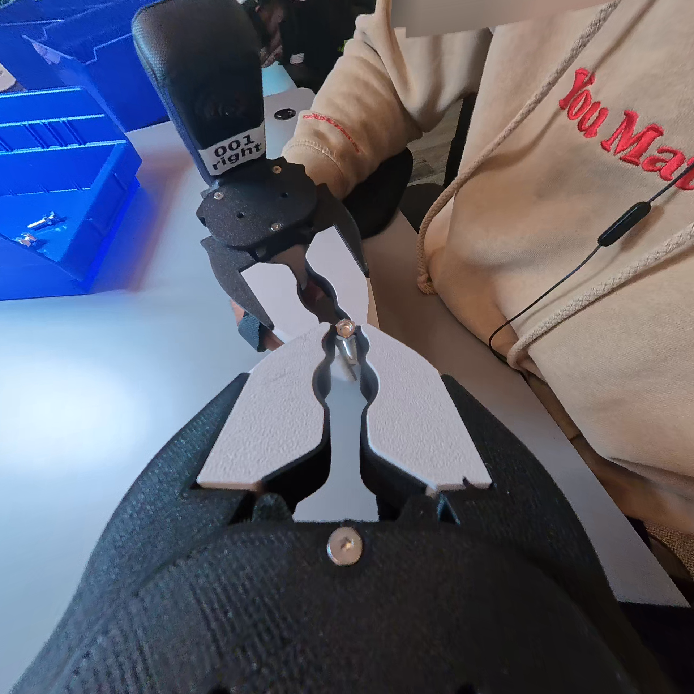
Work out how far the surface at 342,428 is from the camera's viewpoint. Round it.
I'd estimate 23cm.
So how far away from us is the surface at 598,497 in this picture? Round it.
Roughly 20cm.
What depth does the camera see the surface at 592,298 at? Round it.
Somewhere near 17cm.
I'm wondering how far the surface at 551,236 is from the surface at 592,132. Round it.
About 6cm apart.
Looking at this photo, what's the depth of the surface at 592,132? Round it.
Somewhere near 17cm.
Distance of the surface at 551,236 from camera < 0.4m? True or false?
True.
